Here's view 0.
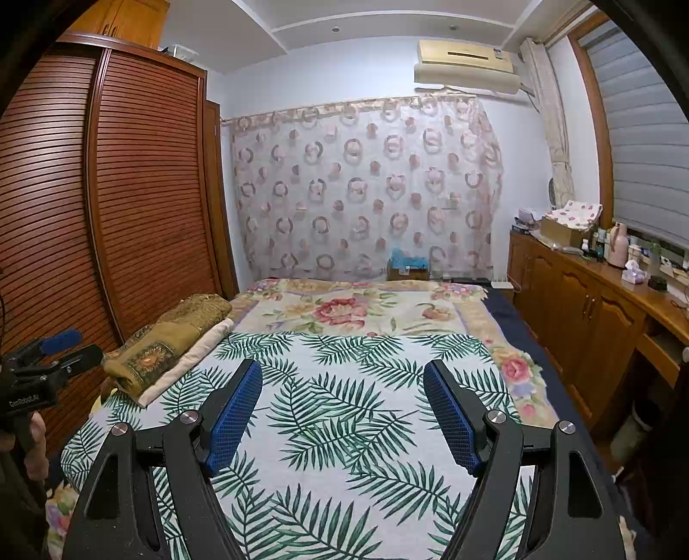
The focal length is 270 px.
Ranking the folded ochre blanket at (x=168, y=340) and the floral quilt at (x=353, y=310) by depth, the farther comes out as the floral quilt.
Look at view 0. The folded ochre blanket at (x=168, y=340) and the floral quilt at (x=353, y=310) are 860 mm apart.
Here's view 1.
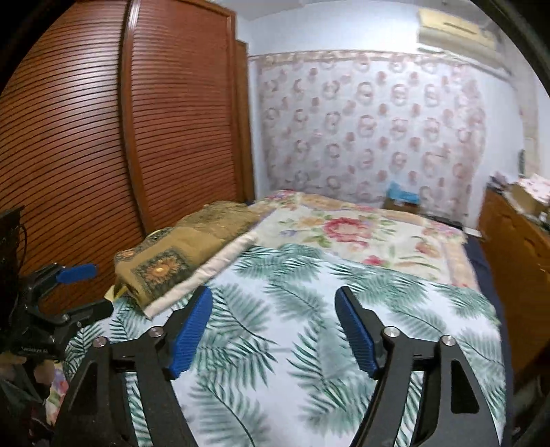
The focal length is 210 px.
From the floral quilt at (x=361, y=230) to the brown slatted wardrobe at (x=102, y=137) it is 1221 mm.
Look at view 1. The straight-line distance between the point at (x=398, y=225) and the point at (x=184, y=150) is 1177 mm.
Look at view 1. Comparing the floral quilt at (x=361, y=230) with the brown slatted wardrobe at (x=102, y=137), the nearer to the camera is the brown slatted wardrobe.
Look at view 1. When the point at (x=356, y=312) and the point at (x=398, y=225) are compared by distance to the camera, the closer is the point at (x=356, y=312).
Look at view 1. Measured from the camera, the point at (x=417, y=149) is 1451 mm away.
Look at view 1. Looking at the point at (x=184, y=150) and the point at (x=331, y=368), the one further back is the point at (x=184, y=150).
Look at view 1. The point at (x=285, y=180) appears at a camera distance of 2232 mm.
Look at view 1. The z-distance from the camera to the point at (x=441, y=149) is 1321 mm.
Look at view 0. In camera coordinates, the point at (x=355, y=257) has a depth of 2185 mm.
